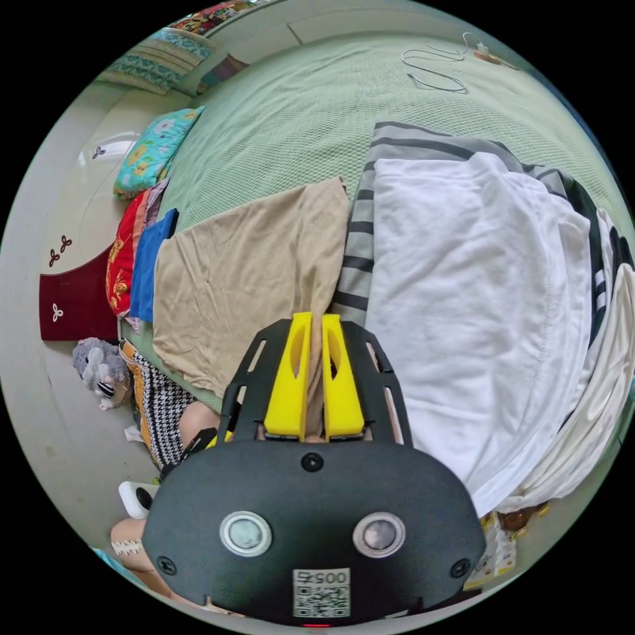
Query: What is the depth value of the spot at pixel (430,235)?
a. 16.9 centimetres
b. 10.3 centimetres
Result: b
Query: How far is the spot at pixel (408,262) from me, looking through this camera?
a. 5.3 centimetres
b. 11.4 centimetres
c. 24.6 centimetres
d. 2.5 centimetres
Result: b
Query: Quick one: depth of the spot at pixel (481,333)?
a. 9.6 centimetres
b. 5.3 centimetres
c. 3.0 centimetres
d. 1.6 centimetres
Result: a
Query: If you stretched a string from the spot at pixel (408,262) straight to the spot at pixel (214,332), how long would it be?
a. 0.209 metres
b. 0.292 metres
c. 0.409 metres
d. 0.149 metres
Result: b
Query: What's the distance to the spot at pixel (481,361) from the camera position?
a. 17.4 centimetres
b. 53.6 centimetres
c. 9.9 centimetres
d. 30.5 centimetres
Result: c
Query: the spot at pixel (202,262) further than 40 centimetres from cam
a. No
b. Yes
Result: a
